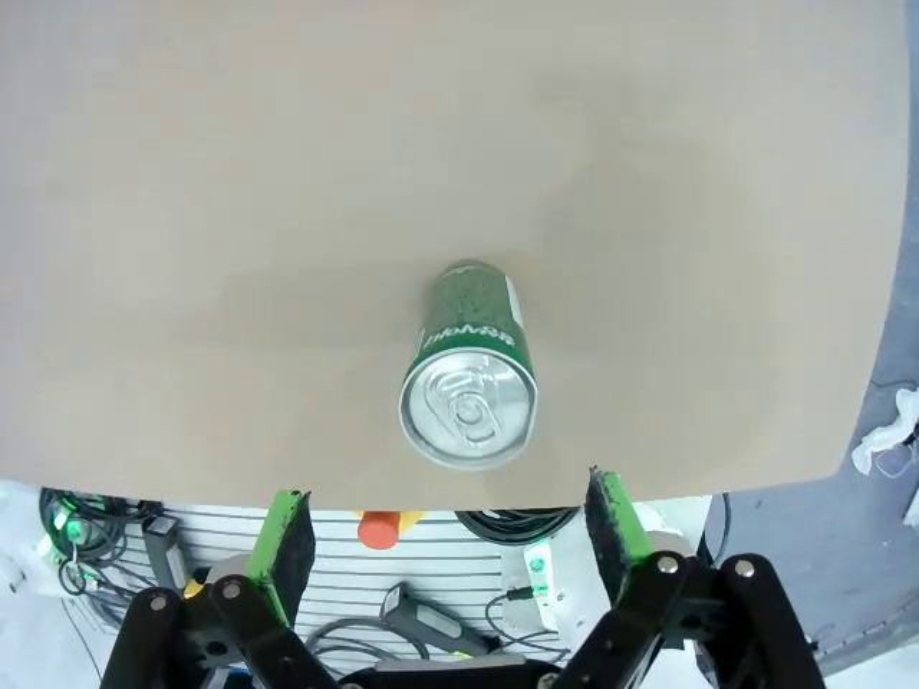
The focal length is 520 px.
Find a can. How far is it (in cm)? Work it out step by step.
Pixel: (467, 402)
Edge pixels: (417, 352), (534, 381)
Size in pixels = sqrt((534 - 417)^2 + (381 - 352)^2) = 121 px
Actual size: about 4.4 cm
Distance = focal length * actual size / size in pixels = 520 * 4.4 / 121 = 18.9 cm
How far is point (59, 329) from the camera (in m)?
0.33
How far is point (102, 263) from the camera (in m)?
0.30
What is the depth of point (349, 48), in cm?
24.9
